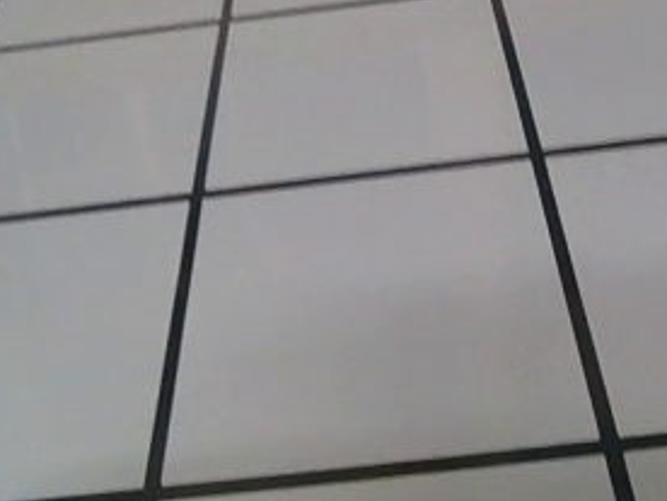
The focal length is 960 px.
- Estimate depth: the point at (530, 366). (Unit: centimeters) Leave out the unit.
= 22.0
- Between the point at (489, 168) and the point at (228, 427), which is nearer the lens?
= point at (228, 427)
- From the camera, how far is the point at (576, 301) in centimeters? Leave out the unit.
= 23.2
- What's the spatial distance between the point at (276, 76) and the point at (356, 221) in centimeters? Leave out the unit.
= 8.2
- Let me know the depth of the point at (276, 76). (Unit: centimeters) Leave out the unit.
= 32.3
